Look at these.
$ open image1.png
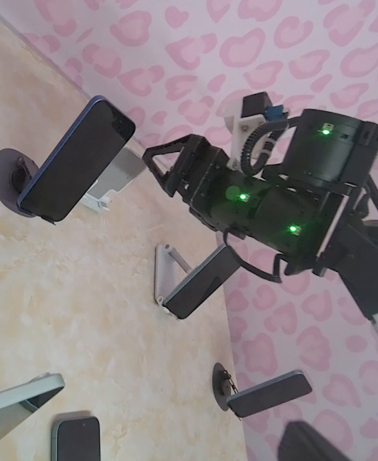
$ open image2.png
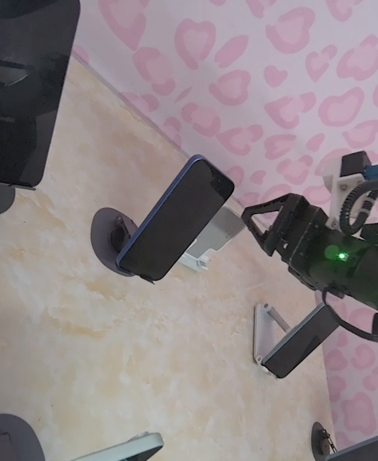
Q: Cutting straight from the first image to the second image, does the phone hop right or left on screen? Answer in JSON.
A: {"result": "right"}
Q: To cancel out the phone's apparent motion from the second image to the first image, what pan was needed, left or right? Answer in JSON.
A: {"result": "left"}
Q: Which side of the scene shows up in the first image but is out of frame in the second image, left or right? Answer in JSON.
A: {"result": "right"}
